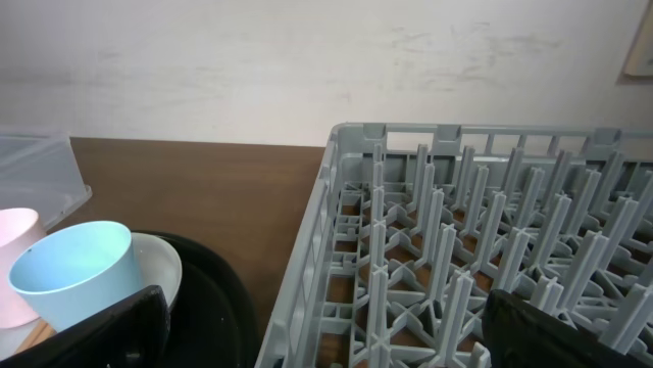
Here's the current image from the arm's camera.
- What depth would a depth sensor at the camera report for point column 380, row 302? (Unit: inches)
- 9.1 inches
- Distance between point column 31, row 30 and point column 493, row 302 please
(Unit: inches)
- 34.2 inches
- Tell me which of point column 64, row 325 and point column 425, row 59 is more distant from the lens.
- point column 425, row 59
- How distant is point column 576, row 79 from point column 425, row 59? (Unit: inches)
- 9.3 inches
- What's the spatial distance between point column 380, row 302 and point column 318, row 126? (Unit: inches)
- 17.4 inches
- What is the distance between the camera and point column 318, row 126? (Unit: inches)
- 24.7 inches
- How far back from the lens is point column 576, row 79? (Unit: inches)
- 20.3 inches
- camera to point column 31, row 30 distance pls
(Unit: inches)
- 24.6 inches
